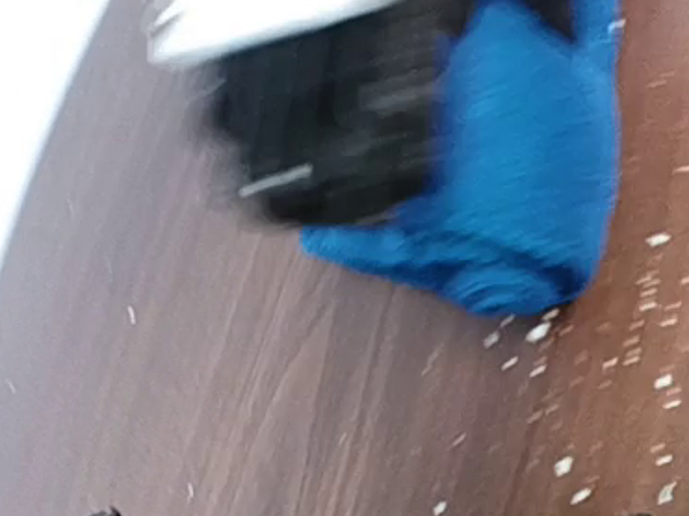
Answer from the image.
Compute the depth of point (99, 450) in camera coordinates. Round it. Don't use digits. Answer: Thirty-one centimetres
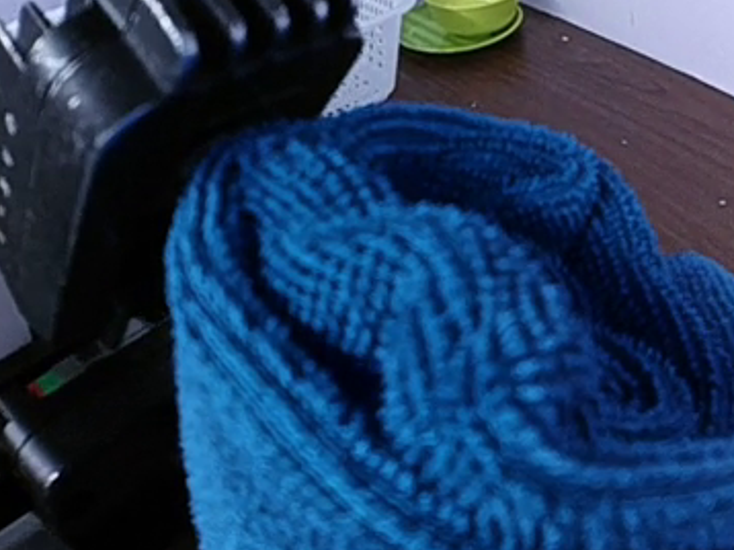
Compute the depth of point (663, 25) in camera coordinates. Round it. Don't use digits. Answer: Sixty-two centimetres
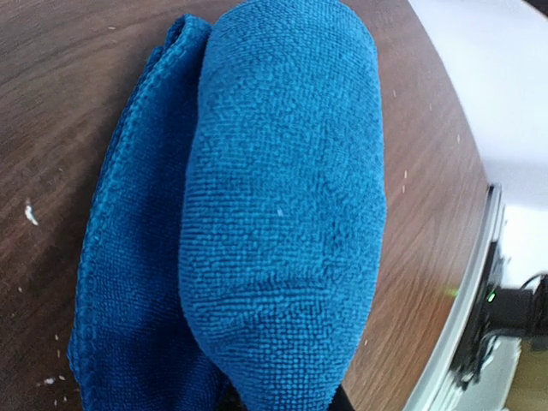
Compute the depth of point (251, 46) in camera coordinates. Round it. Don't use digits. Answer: Six centimetres
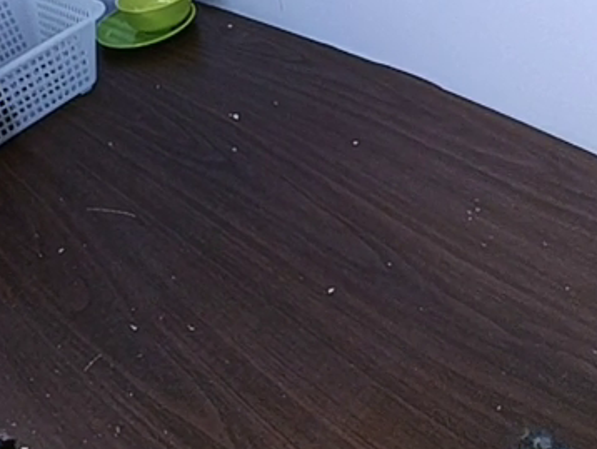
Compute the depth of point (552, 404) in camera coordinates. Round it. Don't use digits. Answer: Thirty-six centimetres
